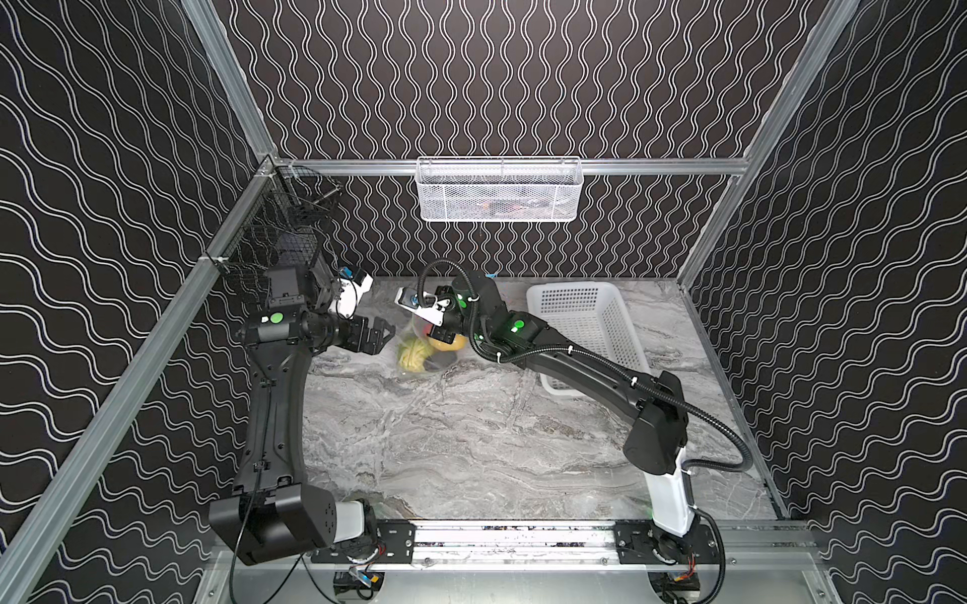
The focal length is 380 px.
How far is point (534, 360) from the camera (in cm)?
55.8
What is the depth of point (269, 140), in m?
0.91
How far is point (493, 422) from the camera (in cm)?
92.8
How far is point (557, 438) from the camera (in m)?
0.90
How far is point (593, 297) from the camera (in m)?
1.10
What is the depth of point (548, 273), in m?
1.26
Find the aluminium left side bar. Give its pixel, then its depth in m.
(189, 290), 0.666 m
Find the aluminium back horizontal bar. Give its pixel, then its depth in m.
(281, 165), 0.927 m
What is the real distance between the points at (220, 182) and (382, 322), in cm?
48.0
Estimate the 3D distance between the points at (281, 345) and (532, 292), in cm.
70.5
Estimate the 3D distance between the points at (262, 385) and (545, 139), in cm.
82.3
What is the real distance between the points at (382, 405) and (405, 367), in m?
0.11
